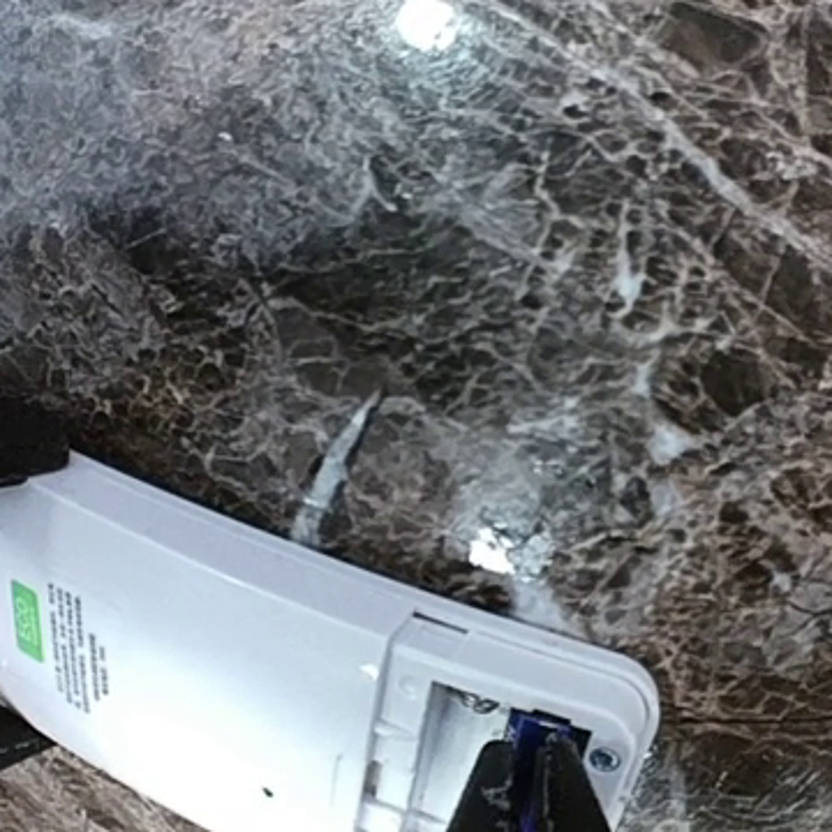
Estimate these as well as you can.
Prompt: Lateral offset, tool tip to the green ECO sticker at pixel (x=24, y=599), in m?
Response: Left: 0.084 m

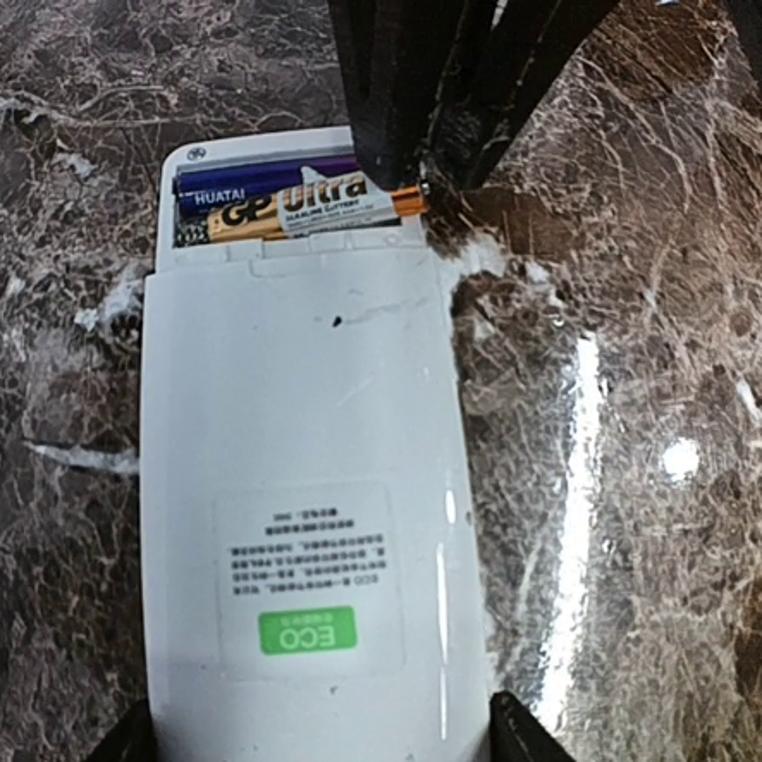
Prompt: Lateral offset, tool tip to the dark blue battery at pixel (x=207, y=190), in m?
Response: Left: 0.024 m

